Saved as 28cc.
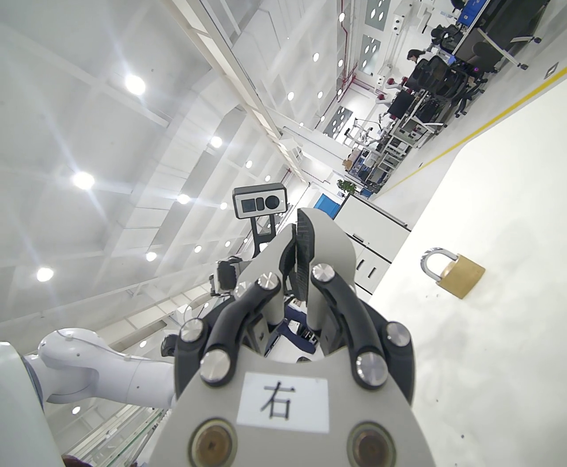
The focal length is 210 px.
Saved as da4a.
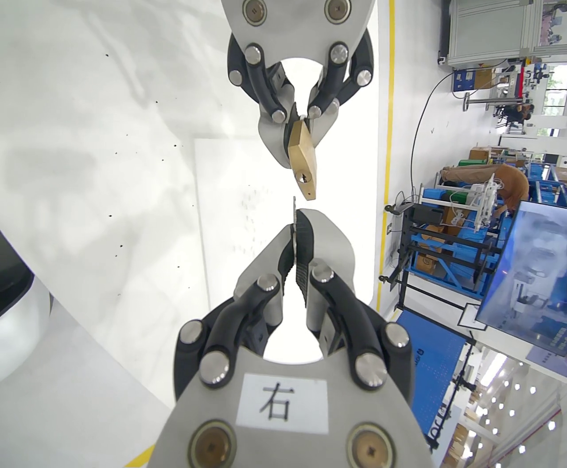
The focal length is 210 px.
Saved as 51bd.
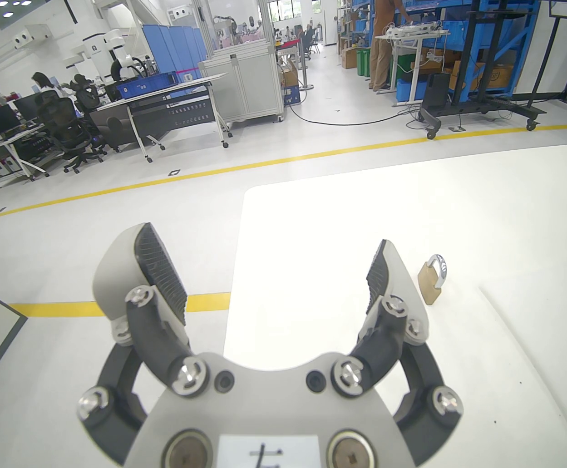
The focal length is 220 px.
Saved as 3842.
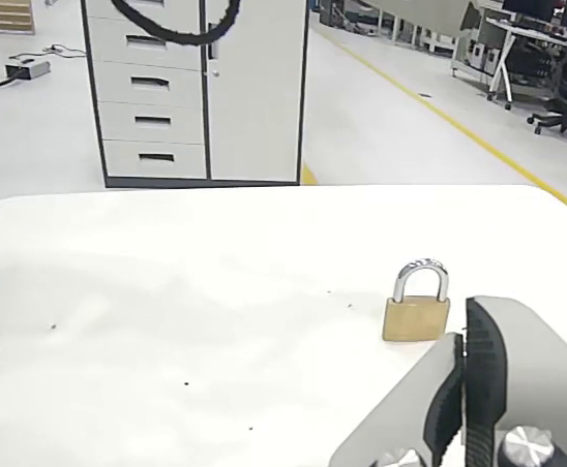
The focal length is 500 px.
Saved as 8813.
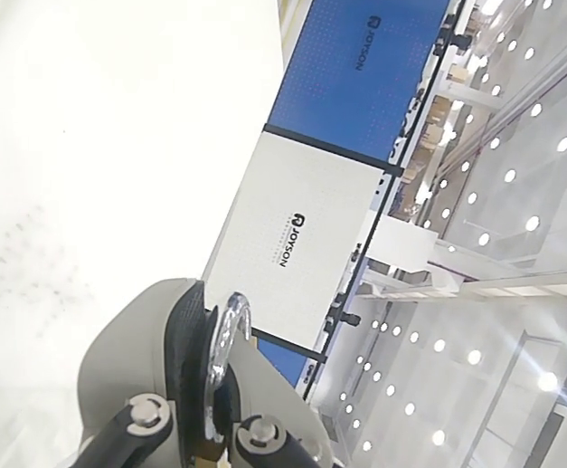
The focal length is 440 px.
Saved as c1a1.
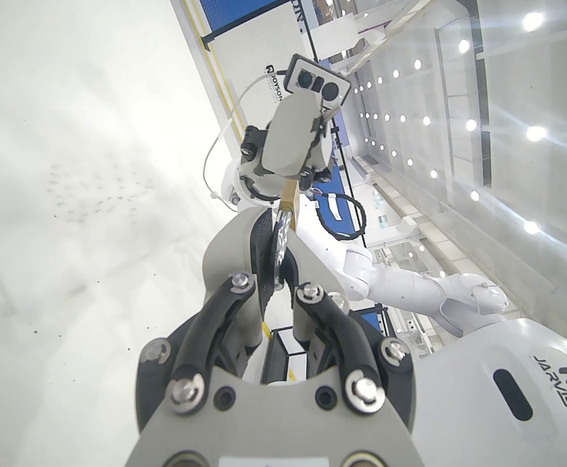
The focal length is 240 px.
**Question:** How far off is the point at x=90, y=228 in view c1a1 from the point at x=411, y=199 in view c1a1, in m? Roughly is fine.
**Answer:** 9.4 metres

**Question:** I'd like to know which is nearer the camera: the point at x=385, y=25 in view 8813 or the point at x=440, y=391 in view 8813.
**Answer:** the point at x=385, y=25 in view 8813

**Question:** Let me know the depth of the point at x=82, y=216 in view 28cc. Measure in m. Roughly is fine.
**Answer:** 2.8 metres

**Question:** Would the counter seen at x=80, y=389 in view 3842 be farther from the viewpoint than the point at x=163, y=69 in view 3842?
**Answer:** no

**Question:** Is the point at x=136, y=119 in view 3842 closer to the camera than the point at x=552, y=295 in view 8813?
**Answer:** yes

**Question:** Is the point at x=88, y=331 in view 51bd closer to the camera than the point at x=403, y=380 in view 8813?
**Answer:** yes

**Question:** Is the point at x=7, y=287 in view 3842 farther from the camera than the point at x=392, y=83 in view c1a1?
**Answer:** no

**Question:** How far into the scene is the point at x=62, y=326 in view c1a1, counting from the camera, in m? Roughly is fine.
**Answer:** 0.2 metres

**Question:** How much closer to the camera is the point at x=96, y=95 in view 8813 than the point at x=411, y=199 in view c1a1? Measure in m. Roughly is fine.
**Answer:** 8.0 metres

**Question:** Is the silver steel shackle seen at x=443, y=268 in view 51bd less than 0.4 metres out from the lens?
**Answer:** yes

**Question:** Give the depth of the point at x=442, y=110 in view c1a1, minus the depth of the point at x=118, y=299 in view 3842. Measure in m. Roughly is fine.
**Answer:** 6.5 metres

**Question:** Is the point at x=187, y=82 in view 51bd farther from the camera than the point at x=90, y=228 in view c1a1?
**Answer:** yes

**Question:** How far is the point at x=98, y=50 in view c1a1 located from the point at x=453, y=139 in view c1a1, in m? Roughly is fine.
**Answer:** 8.8 metres

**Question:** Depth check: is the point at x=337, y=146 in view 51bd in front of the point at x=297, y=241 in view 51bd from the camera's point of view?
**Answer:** no

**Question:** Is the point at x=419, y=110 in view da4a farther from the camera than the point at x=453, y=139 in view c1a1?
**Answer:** no

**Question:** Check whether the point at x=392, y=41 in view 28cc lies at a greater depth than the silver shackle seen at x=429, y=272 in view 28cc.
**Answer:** yes

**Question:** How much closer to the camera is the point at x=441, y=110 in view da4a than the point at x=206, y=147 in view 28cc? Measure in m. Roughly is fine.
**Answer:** 1.1 metres

